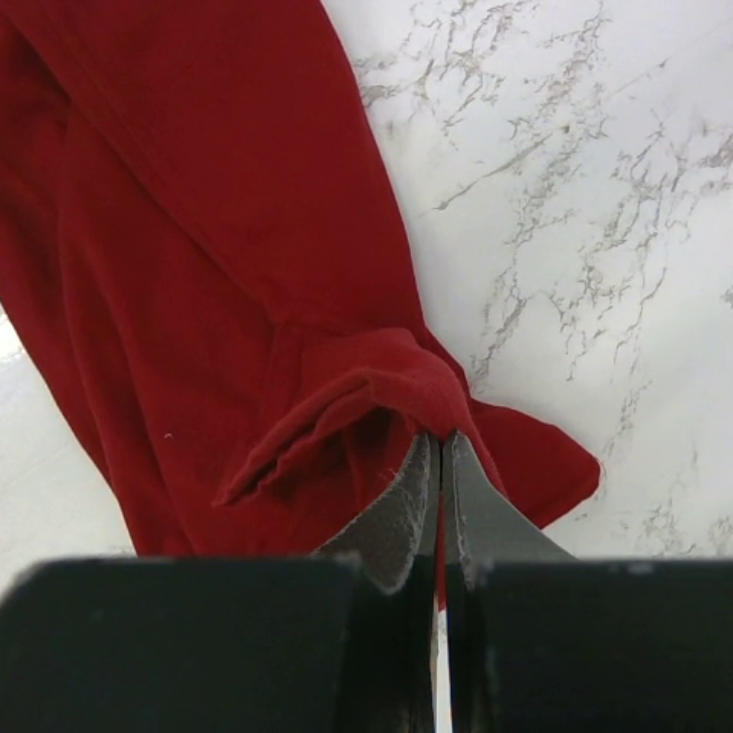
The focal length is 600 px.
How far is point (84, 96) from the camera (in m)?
0.271
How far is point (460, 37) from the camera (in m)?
0.346
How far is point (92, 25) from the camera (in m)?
0.266
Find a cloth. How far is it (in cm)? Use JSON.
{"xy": [194, 229], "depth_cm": 29.4}
